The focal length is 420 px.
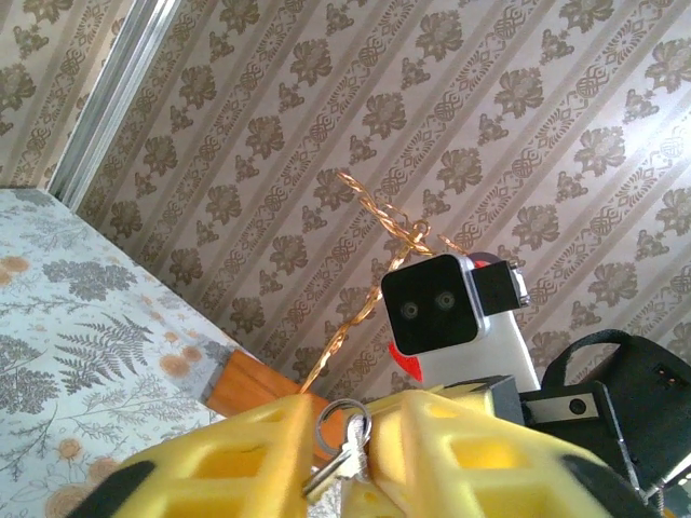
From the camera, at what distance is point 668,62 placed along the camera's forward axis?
550 mm

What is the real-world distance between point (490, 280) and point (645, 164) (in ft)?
1.763

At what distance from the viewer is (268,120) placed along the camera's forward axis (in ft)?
2.202

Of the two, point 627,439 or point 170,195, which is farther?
point 170,195

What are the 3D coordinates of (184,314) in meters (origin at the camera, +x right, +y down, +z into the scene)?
(-0.261, 0.087, 0.663)

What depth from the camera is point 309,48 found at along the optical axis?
25.14 inches

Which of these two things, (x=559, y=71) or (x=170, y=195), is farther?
(x=170, y=195)

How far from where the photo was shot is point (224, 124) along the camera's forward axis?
68.6cm

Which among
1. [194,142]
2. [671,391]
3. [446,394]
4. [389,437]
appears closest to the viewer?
[389,437]

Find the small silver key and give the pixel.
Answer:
(337, 466)

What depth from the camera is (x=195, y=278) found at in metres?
0.747

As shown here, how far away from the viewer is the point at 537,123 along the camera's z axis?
59.5cm

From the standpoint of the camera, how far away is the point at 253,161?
2.256 feet

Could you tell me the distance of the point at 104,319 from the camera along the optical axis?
1.799ft

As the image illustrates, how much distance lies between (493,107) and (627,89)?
0.174m

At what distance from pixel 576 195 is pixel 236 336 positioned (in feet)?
1.945

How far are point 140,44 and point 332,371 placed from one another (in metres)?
0.621

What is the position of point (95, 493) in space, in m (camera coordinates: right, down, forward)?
(-0.035, 0.032, 0.058)
